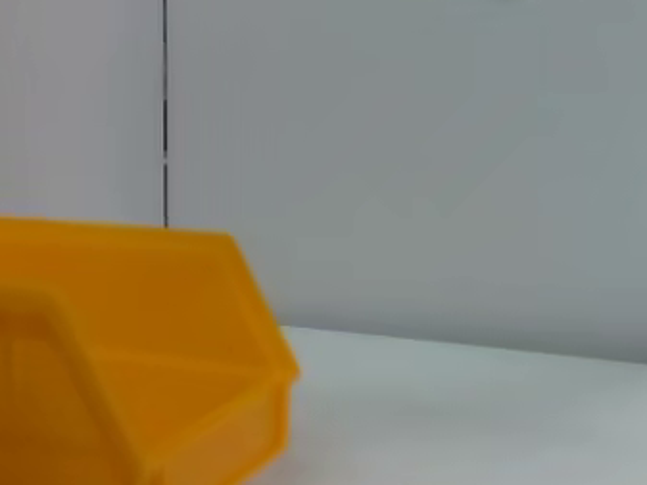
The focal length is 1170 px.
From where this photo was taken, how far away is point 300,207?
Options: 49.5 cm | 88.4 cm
88.4 cm
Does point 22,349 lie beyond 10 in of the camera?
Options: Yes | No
Yes
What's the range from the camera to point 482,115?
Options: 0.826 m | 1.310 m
0.826 m
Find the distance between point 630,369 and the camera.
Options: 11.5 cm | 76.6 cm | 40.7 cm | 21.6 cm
76.6 cm
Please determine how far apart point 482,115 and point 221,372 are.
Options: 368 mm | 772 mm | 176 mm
368 mm
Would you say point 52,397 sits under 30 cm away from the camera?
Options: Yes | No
No
